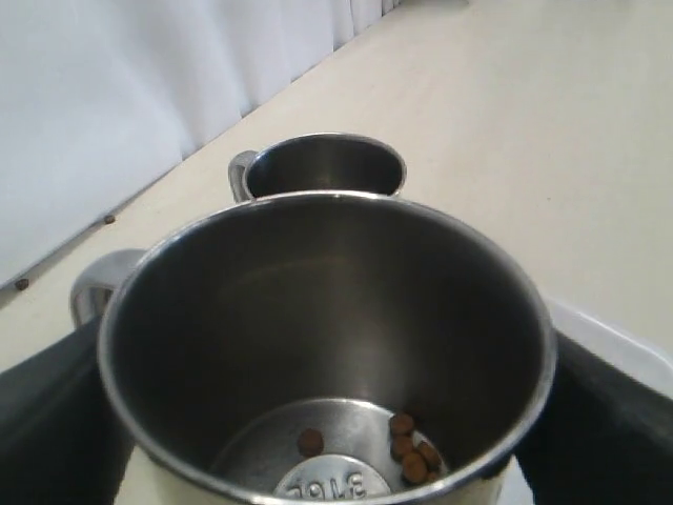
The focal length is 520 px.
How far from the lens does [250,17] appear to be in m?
0.538

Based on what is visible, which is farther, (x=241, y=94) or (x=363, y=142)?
(x=241, y=94)

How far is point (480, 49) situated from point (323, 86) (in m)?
0.211

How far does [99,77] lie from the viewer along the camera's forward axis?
1.258 ft

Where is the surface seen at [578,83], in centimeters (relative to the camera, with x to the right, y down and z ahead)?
(24.8, -14.7, 53.0)

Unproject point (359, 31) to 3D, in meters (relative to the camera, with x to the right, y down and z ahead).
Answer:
(0.038, -0.297, 0.783)

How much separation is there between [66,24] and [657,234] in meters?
0.405

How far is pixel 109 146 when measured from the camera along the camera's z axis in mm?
399

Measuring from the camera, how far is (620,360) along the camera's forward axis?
0.790 feet

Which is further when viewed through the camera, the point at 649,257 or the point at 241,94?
the point at 241,94

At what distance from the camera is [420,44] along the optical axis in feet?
2.334

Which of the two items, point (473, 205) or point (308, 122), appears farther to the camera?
point (308, 122)

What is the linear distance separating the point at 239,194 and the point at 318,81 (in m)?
0.366

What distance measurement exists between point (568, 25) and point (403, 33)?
0.729 feet

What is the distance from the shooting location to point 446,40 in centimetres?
71.1

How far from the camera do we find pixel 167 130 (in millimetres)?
454

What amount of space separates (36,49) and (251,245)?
0.999 ft

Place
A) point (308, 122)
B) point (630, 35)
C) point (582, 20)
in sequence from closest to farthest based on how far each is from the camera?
point (308, 122) < point (630, 35) < point (582, 20)

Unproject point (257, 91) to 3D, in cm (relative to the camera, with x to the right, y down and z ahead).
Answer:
(-8.5, -15.2, 57.2)

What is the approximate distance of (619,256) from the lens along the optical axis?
1.001ft

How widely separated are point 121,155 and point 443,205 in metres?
0.252

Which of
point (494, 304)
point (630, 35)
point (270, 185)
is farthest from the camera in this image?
point (630, 35)

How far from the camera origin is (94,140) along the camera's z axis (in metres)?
0.385
